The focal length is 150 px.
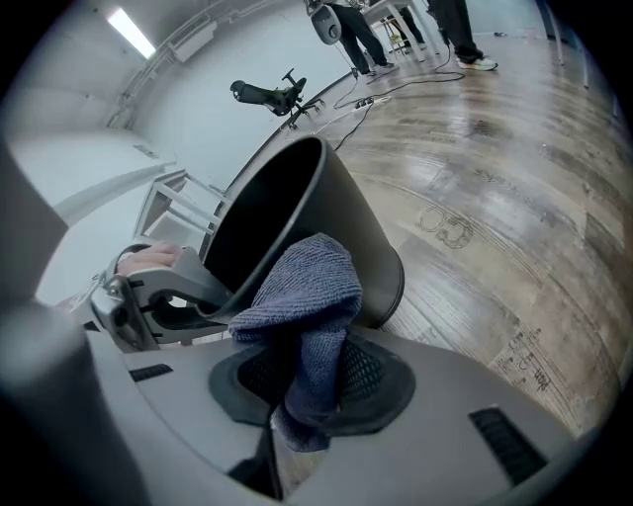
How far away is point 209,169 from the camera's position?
257.7cm

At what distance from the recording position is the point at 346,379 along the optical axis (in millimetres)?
78

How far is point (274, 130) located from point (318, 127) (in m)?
2.431

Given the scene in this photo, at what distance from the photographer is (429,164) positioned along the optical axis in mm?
299

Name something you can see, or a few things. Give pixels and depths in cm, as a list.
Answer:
- bunched blue cloth (309, 288): 7.7 cm

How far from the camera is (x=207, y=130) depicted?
6.851ft

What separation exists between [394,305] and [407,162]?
0.387 meters

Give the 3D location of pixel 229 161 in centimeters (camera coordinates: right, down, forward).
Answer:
(-179.9, -192.9, 266.5)

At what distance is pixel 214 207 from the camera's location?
258.5 cm

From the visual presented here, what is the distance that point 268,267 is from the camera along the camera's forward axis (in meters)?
0.098

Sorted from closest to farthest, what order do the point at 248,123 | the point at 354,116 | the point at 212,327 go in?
the point at 212,327, the point at 354,116, the point at 248,123

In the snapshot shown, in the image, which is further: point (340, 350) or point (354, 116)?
point (354, 116)

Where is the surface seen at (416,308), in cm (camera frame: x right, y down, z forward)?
(17.2, 9.6, 21.4)

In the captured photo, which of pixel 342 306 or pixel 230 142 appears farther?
pixel 230 142

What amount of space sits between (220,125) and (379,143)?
340.9cm

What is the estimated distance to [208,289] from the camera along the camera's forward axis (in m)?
0.129

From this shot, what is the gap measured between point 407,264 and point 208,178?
3.833 meters

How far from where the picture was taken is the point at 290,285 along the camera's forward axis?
0.080 m
